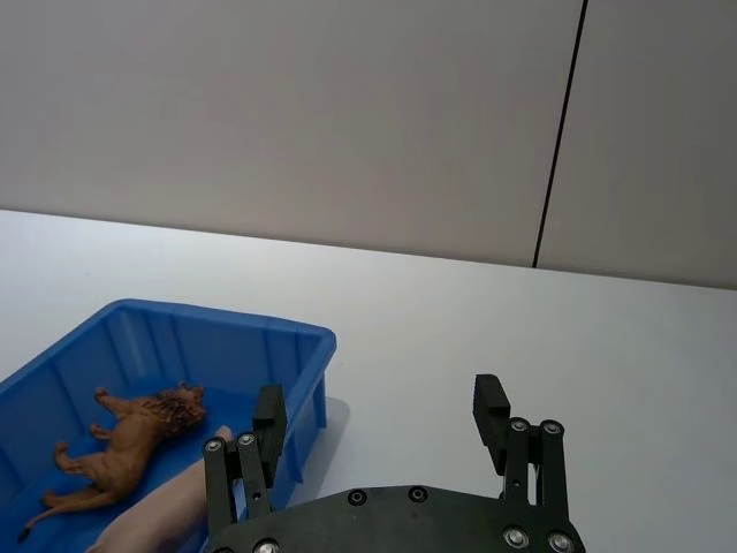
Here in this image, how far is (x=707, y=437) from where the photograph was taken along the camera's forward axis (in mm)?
313

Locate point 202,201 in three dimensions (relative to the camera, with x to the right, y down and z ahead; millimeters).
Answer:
(-222, -103, 612)

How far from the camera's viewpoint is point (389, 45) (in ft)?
1.516

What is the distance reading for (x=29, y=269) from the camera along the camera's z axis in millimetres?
530

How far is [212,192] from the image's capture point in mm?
601

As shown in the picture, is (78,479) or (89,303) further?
(89,303)

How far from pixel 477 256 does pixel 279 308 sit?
0.812 feet

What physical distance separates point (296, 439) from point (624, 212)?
16.45 inches

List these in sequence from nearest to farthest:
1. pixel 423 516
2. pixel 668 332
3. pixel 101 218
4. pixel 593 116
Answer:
pixel 423 516 → pixel 668 332 → pixel 593 116 → pixel 101 218

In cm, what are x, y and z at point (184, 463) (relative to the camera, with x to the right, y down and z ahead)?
(-11.9, 12.2, 29.4)

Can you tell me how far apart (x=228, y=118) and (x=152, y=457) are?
39.7 centimetres

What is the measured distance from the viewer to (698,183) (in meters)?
0.450

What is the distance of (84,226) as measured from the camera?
641 mm

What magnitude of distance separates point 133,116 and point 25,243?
0.220 metres

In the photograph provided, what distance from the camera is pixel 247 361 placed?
1.092 ft

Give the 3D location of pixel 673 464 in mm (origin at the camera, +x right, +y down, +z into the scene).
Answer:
(201, 123, 294)

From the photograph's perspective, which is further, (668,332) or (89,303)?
(89,303)

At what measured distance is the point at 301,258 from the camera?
1.812 feet

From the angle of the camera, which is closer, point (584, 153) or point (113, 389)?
point (113, 389)

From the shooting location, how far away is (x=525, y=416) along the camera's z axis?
0.333 m

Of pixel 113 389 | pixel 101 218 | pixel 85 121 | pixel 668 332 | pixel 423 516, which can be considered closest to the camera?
pixel 423 516

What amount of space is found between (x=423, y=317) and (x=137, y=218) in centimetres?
45.6

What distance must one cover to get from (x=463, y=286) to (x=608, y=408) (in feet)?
0.643
